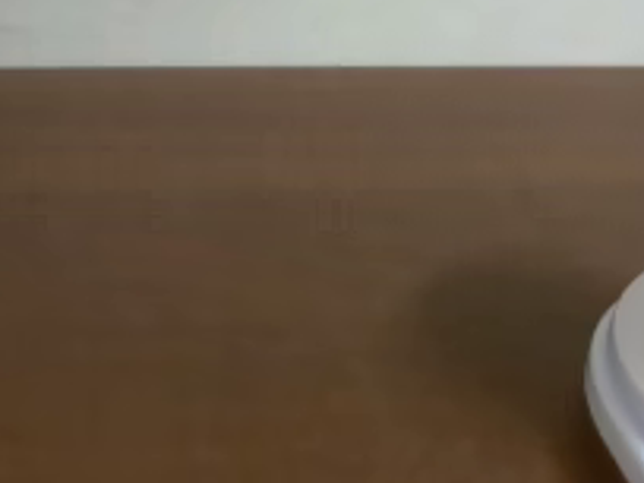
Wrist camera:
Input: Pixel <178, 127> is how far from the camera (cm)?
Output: 54.8 centimetres
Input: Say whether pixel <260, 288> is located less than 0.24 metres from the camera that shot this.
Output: nope
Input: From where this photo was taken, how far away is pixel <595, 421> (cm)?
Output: 36.5 centimetres
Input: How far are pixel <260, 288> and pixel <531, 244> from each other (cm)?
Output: 13.1 centimetres
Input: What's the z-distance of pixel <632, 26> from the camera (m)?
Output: 0.658 metres
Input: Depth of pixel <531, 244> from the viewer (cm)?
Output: 48.1 centimetres
